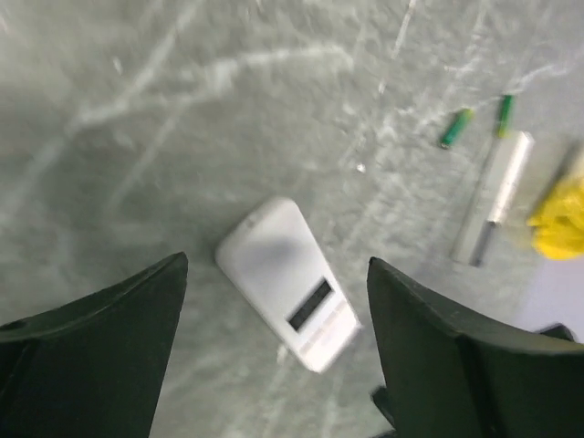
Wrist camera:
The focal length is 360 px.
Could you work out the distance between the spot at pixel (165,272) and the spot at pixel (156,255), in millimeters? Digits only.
51
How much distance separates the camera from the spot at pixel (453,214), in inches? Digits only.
14.5
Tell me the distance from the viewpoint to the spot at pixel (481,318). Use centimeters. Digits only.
8.5
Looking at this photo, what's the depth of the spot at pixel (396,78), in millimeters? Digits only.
250
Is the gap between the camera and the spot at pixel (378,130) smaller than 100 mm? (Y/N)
N
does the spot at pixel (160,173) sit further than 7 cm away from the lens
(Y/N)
Y
